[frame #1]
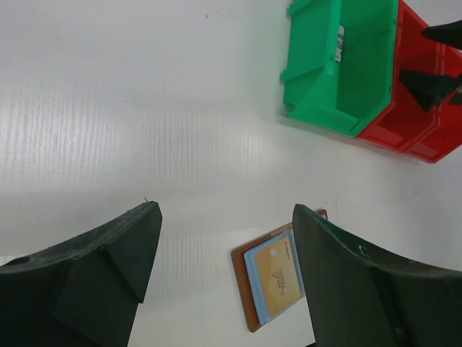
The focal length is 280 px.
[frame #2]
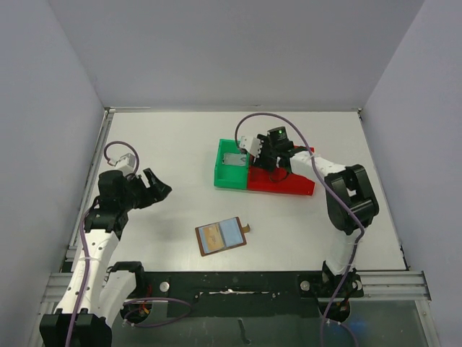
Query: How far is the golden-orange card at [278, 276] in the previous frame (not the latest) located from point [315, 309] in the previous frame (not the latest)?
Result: Approx. 25.6 centimetres.
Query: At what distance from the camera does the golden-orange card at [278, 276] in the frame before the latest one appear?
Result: Approx. 34.9 centimetres.
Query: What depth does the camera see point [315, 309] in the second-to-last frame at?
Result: Approx. 10.4 centimetres.
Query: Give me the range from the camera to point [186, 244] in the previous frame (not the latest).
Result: Approx. 29.3 centimetres.
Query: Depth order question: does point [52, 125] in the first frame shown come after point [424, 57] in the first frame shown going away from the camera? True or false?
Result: False.
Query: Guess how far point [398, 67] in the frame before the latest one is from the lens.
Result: Approx. 36.8 centimetres.
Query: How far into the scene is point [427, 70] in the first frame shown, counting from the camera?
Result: Approx. 43.3 centimetres.
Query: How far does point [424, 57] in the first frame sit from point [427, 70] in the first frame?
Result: Approx. 2.4 centimetres.
